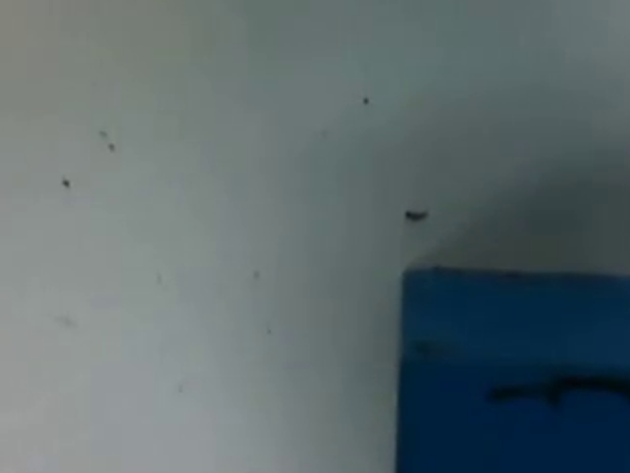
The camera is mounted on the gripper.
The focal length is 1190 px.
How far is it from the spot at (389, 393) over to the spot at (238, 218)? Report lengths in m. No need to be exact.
0.03 metres
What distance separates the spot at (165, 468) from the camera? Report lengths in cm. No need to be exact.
18 centimetres
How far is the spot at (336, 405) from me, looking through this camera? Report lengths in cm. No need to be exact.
17 centimetres
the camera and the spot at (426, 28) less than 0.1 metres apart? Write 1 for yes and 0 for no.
0
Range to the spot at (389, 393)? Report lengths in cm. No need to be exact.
17 centimetres
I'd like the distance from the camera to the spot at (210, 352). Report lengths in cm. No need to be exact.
17 centimetres
